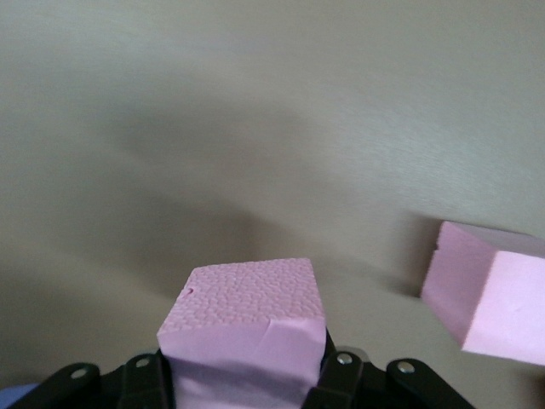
Give the pixel coordinates of a pink block. Answer: x=248, y=328
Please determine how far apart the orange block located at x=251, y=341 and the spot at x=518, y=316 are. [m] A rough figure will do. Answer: I don't see any orange block in this image.
What's the range from the camera to the spot at x=125, y=77? [m] A rough figure will do. Answer: 0.22 m
